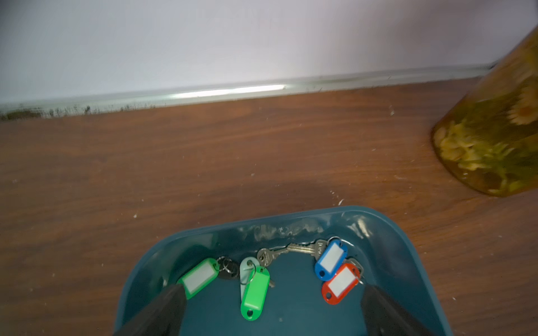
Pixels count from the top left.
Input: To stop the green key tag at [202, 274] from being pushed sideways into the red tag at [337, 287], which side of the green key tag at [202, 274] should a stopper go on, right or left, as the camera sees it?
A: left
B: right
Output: B
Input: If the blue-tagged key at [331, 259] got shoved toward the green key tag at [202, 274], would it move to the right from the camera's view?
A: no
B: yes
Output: A
